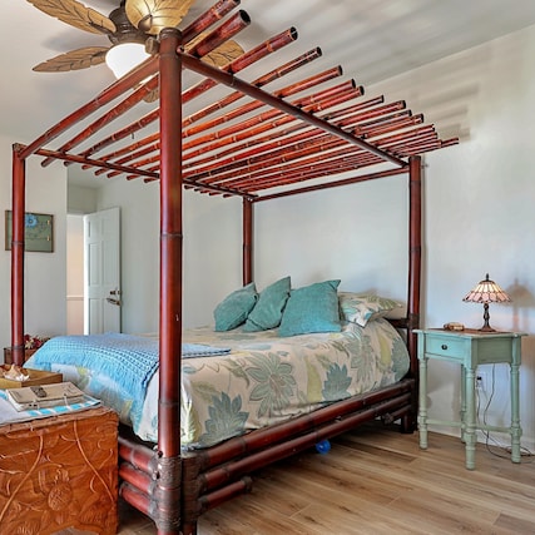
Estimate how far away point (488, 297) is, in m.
2.42
